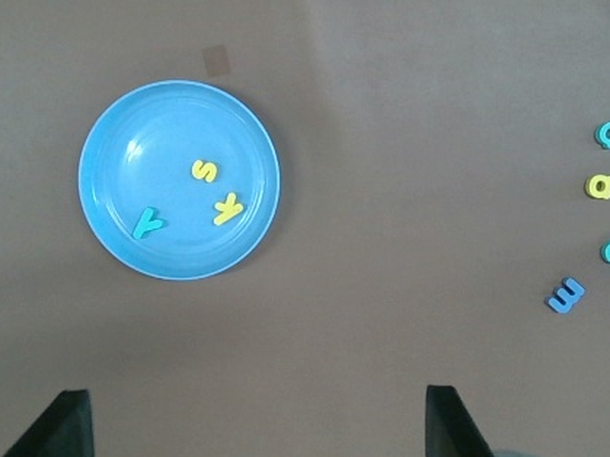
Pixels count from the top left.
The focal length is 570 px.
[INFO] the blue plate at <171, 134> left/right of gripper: Left.
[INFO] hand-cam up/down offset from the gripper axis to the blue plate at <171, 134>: 77 millimetres up.
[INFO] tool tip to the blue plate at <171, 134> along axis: 413 millimetres.
